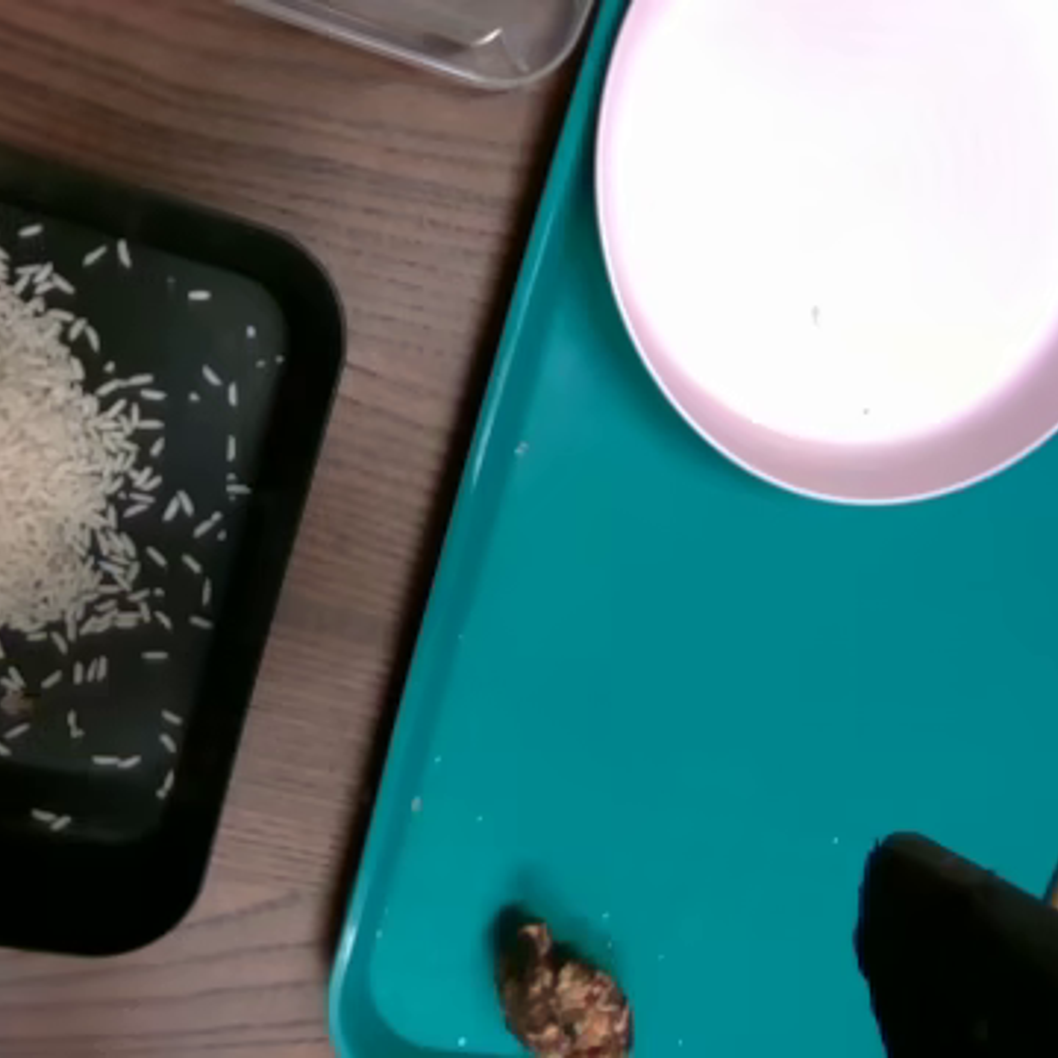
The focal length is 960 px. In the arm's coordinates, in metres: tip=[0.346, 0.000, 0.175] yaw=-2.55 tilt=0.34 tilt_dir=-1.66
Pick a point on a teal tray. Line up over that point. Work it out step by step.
Teal tray: at (747, 677)
Spot straight below the gripper: (292, 555)
Offset right in the picture ~ 0.148 m
Offset up in the picture ~ -0.052 m
Picture right, in the arm's axes = (cos(yaw), sin(yaw)) = (cos(-2.55), sin(-2.55)) = (-0.830, -0.558)
Picture up, in the arm's axes = (-sin(yaw), cos(yaw)) = (0.558, -0.830)
Move = offset right * picture right + offset up * picture up = 0.148 * (-0.830, -0.558) + (-0.052) * (0.558, -0.830) = (-0.152, -0.039) m
New position = tip + move = (0.346, 0.000) + (-0.152, -0.039) = (0.194, -0.039) m
Length of the move = sqrt((-0.152)**2 + (-0.039)**2) = 0.157 m
Lined up before the move (within 0.02 m)? 0.157 >= 0.02, so no
